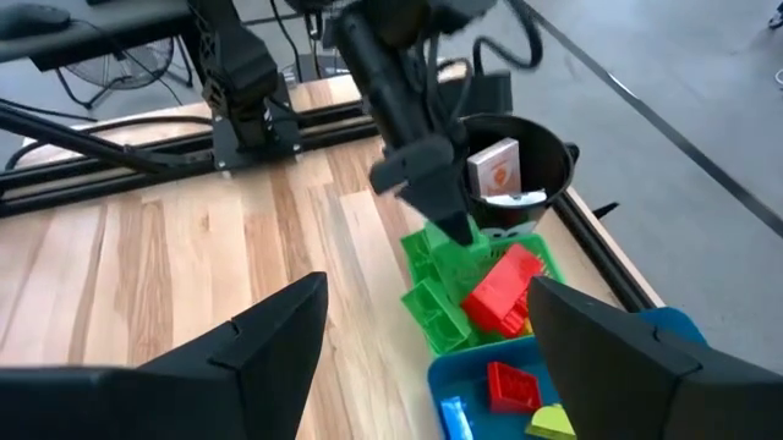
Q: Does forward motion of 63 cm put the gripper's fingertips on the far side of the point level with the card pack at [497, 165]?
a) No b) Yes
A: b) Yes
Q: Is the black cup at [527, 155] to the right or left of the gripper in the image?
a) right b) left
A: a) right
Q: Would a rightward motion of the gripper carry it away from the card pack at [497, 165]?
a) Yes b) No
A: b) No
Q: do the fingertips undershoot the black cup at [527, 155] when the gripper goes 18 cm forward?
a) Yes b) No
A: a) Yes
